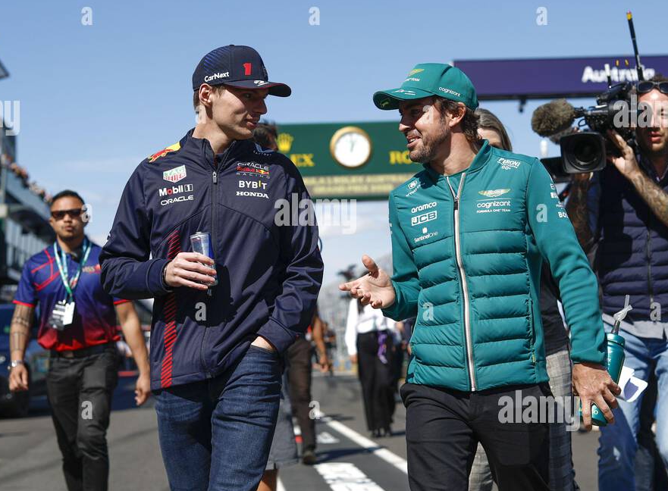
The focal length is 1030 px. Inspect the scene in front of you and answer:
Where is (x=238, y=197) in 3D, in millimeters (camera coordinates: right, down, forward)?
(-336, -169, 3620)

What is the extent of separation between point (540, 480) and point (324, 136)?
25065 mm

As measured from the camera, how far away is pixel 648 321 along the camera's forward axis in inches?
189

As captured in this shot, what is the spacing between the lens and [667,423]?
4.70 metres

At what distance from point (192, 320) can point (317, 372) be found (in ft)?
152

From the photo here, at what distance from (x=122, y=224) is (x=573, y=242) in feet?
5.26

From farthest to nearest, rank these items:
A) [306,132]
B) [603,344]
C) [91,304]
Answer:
[306,132] > [91,304] > [603,344]

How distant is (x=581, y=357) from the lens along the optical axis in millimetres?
3385

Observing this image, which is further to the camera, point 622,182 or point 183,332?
point 622,182

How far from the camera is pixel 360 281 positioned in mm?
3697

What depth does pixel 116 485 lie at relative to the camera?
8695 mm

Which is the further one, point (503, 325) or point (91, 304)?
point (91, 304)

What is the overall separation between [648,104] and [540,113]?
0.49 m

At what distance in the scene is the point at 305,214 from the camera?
377 cm

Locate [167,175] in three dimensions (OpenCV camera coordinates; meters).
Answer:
(-0.59, -0.25, 3.68)

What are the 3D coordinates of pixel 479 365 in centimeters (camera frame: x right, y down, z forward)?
(48, 40, 343)

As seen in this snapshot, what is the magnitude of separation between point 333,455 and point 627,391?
6.74 meters

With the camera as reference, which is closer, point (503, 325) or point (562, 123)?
point (503, 325)

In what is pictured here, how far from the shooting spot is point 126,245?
12.3 ft

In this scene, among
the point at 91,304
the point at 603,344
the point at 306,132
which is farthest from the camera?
the point at 306,132

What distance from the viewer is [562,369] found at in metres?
4.36

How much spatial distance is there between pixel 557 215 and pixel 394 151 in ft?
80.6

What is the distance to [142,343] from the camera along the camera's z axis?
581 cm
